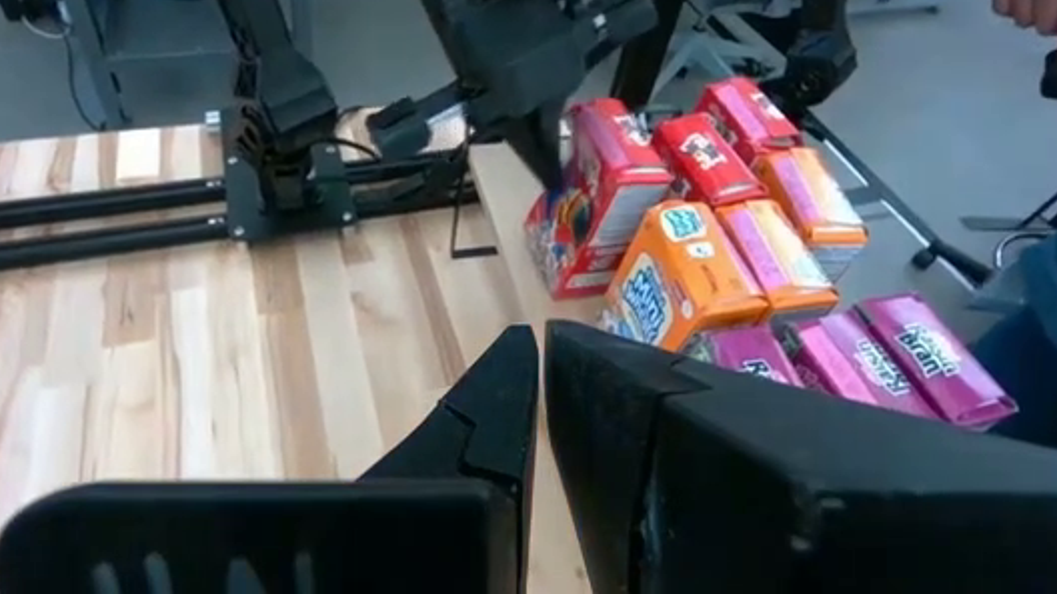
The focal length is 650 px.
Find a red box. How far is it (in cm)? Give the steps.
Position in the image: (583, 217)
Endpoints: (560, 296), (632, 116)
Size in pixels = √((632 - 560)² + (296 - 116)²) = 194 px
True size ≈ 13.6 cm
Distance = focal length × true size / size in pixels = 650 × 13.6 / 194 = 45.6 cm
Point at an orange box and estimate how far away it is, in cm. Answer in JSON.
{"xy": [681, 293], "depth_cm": 34.3}
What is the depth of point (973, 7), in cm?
327.6
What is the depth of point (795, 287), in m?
0.34
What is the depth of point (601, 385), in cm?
7.6
